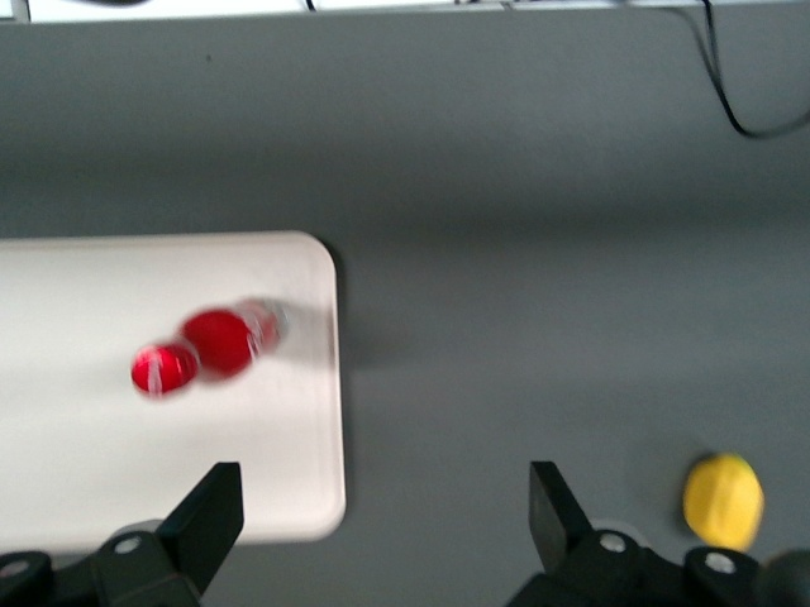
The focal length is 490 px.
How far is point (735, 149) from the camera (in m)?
0.432
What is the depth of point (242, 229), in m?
0.414
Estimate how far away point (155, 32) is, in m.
0.397
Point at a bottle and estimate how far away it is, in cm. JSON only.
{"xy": [218, 342], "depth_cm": 29.2}
